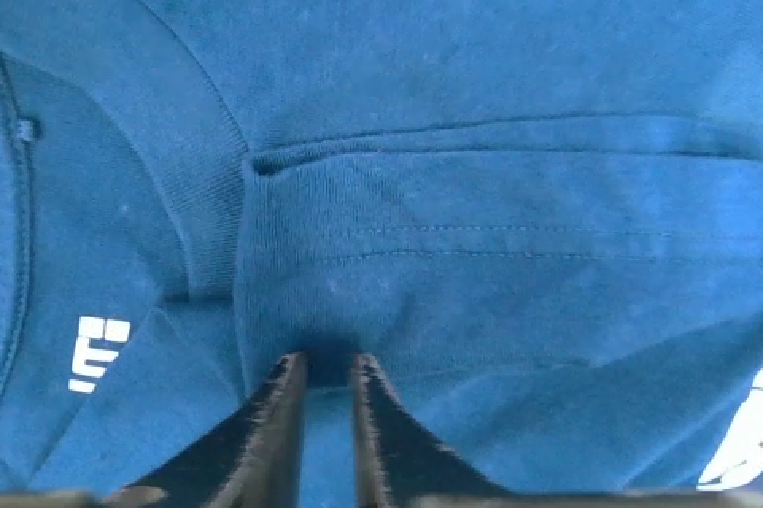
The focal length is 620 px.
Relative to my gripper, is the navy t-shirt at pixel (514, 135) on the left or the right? From what I can see, right.
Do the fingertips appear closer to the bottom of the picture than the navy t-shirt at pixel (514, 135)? Yes.
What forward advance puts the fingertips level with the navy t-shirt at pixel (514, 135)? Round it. 3 cm.
